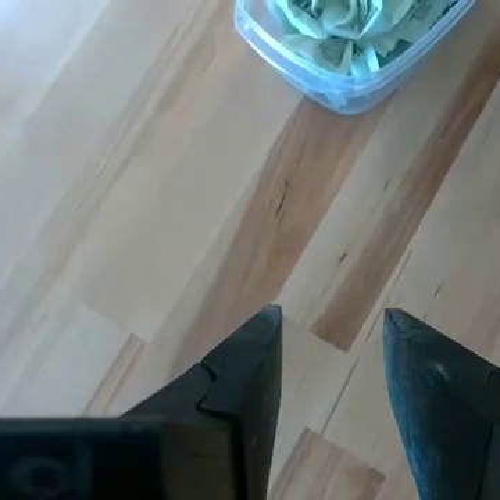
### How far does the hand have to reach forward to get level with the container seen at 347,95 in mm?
roughly 115 millimeters

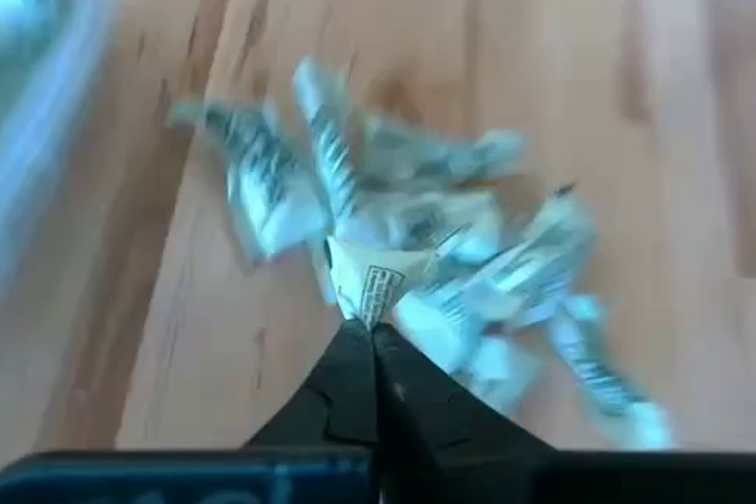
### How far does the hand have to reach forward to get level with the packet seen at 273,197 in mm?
roughly 42 millimeters

